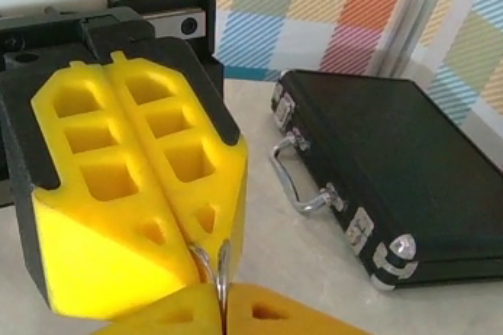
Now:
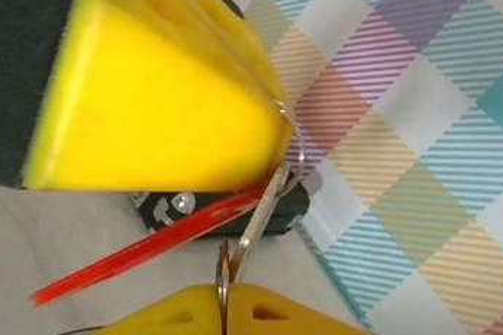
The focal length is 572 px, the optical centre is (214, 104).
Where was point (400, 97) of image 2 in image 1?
out of view
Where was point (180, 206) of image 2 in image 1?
[399, 251]
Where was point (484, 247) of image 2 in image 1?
out of view
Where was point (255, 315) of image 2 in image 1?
on the gripper
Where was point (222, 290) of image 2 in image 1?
on the gripper
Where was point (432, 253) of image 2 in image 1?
out of view
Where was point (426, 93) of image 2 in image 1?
out of view
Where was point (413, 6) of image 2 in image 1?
out of view
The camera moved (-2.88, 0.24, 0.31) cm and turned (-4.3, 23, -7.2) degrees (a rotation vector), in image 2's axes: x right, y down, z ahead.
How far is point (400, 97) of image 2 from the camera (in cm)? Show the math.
In image 1: out of view, so can't triangulate
Depth ≈ 67.8 cm
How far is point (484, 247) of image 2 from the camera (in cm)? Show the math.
In image 1: out of view, so can't triangulate
Depth ≈ 59.1 cm
